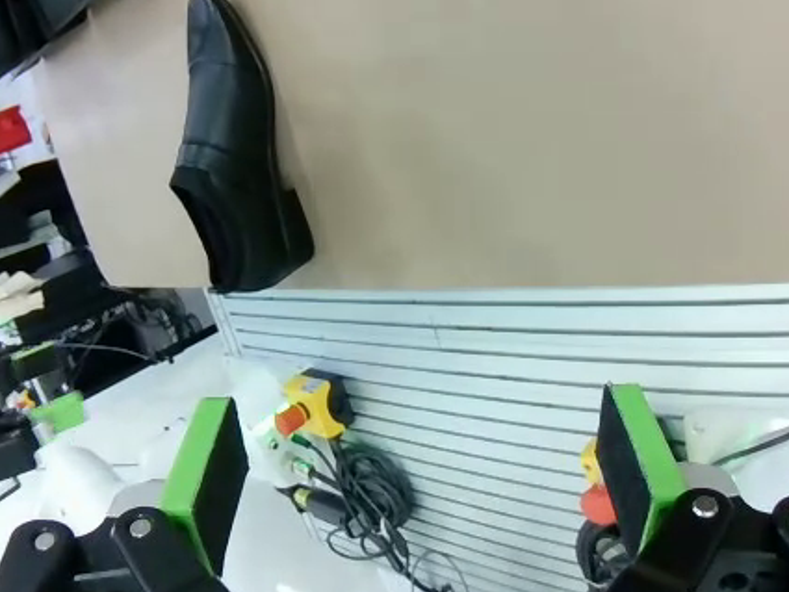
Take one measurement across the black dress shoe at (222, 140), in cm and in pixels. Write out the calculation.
Actual size: about 26.4 cm
Edges: (187, 5), (261, 288)
Apparent size = sqrt((261 - 187)^2 + (288 - 5)^2) = 293 px
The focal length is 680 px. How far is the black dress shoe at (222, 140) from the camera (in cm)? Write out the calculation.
Distance from the camera = focal length * actual size / apparent size = 680 * 26.4 / 293 = 61.3 cm
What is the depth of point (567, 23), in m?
0.382
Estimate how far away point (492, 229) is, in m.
0.475
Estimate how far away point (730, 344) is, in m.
0.523
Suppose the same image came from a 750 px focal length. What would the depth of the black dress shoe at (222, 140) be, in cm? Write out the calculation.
Distance from the camera = focal length * actual size / apparent size = 750 * 26.4 / 293 = 67.6 cm
